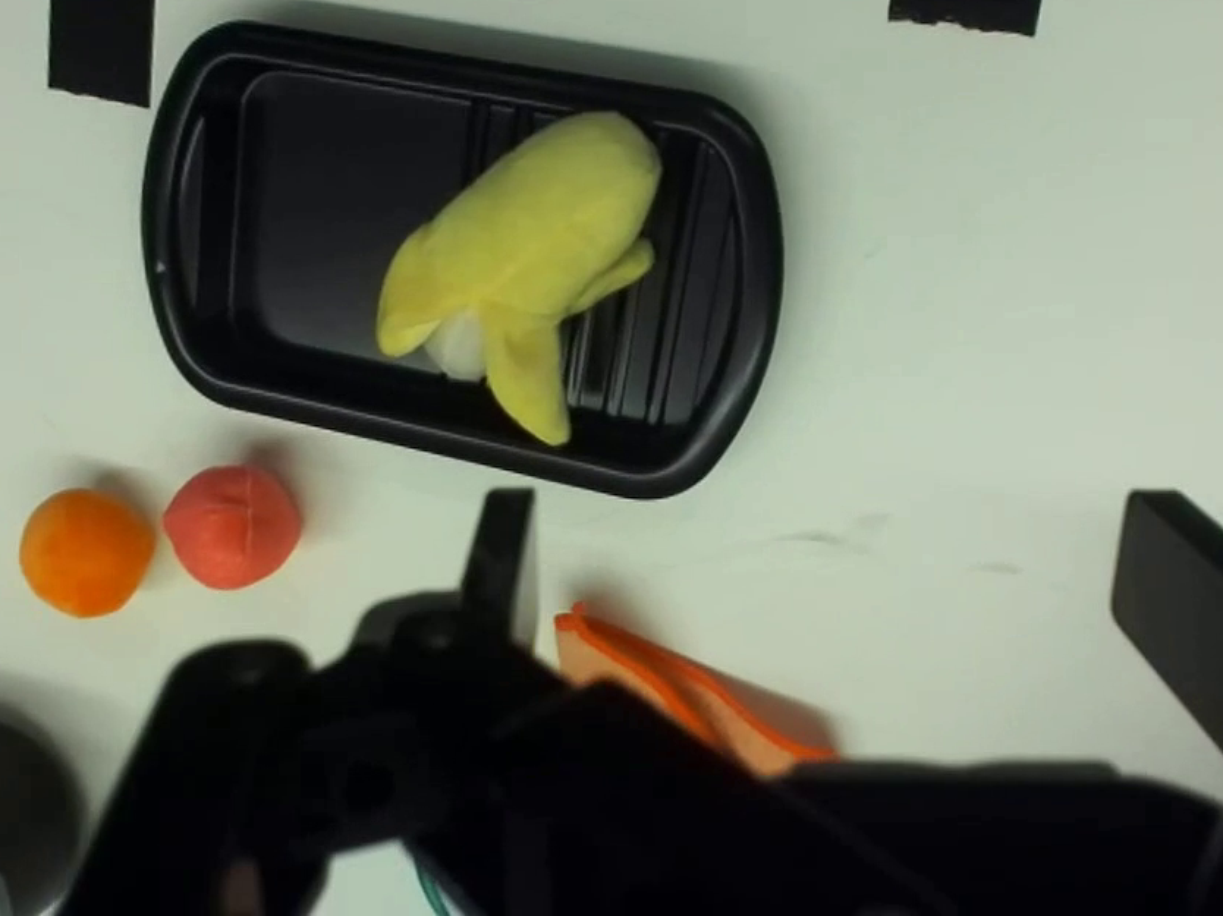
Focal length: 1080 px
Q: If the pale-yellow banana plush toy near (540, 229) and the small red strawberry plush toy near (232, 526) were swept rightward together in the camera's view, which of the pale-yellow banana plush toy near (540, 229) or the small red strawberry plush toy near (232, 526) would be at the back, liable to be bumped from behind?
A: the small red strawberry plush toy
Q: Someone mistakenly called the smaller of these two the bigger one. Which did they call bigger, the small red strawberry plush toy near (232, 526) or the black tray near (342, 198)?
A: the small red strawberry plush toy
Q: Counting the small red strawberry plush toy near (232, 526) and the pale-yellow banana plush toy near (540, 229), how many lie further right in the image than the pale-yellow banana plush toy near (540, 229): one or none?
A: none
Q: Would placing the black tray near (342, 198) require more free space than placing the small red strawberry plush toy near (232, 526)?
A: yes
